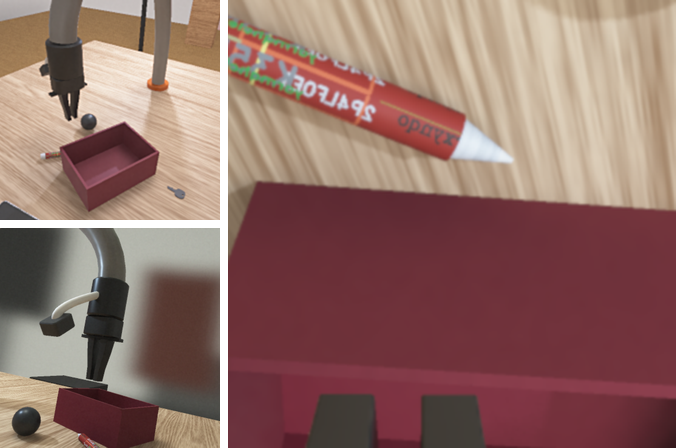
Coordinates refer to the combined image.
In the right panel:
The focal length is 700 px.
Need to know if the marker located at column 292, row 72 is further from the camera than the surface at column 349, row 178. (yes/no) no
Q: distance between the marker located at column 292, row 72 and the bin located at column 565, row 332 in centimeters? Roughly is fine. roughly 11 cm
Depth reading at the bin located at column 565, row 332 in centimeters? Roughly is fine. roughly 20 cm
